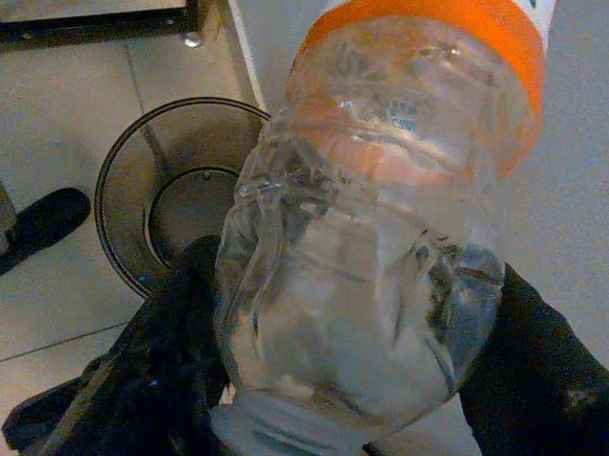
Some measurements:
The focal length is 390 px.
[request] Tell me the distance from the camera to the point at column 261, row 101.
[reply] I'd say 640 mm.
[request] Depth-wise, which is further back, the point at column 21, row 368 or the point at column 392, row 408?
[reply] The point at column 21, row 368 is farther.
[request] Looking at this photo, what's the depth of the point at column 466, row 406?
[reply] Roughly 73 mm.
[request] depth of the point at column 300, row 384
[reply] Maybe 65 mm.
